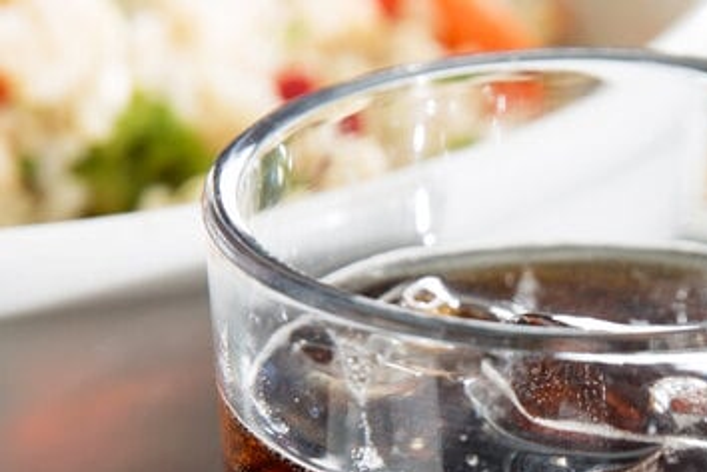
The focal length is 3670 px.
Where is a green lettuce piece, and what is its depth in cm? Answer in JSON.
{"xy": [140, 157], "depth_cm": 51.3}
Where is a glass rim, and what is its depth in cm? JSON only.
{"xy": [646, 337], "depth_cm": 37.7}
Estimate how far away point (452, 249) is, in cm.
44.5
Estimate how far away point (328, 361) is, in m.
0.396
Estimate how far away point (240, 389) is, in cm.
41.1
